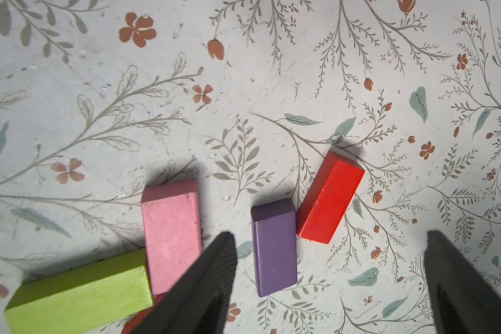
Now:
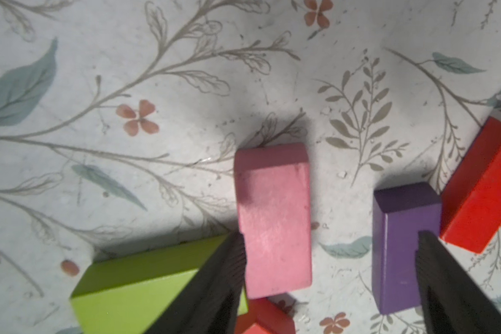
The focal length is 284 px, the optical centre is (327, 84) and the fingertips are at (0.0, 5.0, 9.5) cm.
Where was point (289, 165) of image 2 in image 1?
[182, 195]
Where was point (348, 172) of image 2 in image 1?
[230, 196]
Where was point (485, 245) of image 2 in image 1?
[331, 237]
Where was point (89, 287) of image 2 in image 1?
[21, 301]
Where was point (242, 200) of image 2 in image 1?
[147, 222]
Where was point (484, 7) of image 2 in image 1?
[316, 85]
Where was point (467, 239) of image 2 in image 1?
[317, 234]
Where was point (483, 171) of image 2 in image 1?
[322, 187]
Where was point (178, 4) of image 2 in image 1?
[102, 94]
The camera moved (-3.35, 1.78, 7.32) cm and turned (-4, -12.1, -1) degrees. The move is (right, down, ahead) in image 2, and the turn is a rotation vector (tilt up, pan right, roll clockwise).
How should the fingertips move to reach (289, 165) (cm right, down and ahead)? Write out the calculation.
Same point in image 1: (182, 195)
Lens distortion: small
With the camera's turn undone = (182, 195) rotated by (4, 12.1, 1) degrees = (252, 163)
Parallax in x = 252 − 289 = -37 px
Pixels from centre = 252 − 327 = -75 px
Depth = (focal length × move right − pixels from centre × move ahead) / parallax = (284 × (-3.35) − (-75) × 7.32) / (-37) = (-951.4 − (-549)) / (-37) = -402.4 / (-37) = 10.9 cm
Right of the camera ≈ -1.5 cm
Down from the camera ≈ 2.9 cm
Offset = (right, down, depth) − fingertips = (-1.5, 2.9, 10.9) − (0.0, 5.0, 9.5) = (-1.5, -2.1, 1.4) cm
Is that point where the fingertips would close? no
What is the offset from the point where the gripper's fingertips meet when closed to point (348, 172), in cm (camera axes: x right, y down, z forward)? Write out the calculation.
Same point in image 1: (230, 196)
Lens distortion: small
With the camera's turn undone = (230, 196) rotated by (4, 12.1, 1) degrees = (293, 168)
Parallax in x = 293 − 348 = -55 px
Pixels from centre = 293 − 327 = -34 px
Depth = (focal length × move right − pixels from centre × move ahead) / parallax = (284 × (-3.35) − (-34) × 7.32) / (-55) = (-951.4 − (-248.88)) / (-55) = -702.52 / (-55) = 12.8 cm
Right of the camera ≈ 0.9 cm
Down from the camera ≈ 3.7 cm
Offset = (right, down, depth) − fingertips = (0.9, 3.7, 12.8) − (0.0, 5.0, 9.5) = (0.9, -1.3, 3.3) cm
Is that point where the fingertips would close? no
